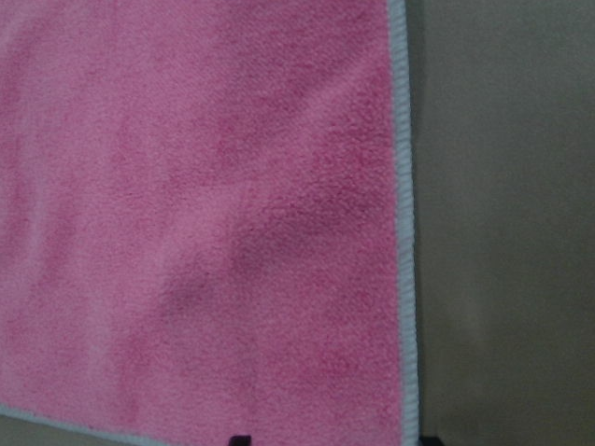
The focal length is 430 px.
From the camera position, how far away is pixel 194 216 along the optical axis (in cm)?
18.2

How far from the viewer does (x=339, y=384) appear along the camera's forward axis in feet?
0.53

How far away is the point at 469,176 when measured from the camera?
5.75 inches

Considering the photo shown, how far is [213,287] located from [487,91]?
12.6 cm

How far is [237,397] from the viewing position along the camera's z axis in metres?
0.18

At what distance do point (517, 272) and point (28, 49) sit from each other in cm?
25.3

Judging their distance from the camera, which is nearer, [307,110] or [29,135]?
[307,110]

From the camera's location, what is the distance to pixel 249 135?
6.88 inches

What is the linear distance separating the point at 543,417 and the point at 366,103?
0.12 m

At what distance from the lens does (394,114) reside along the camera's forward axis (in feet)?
0.50

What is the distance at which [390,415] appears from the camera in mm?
154

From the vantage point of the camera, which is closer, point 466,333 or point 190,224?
point 466,333

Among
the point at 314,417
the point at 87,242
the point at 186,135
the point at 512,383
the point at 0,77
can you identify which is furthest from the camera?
the point at 0,77

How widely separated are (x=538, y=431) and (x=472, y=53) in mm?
126

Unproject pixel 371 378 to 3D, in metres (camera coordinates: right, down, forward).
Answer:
(0.027, 0.057, 0.157)

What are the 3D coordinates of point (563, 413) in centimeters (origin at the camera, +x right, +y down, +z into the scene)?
(8.4, 6.0, 13.6)

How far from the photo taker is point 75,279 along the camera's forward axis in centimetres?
21.2

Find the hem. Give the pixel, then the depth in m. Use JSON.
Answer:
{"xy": [400, 185], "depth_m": 0.152}
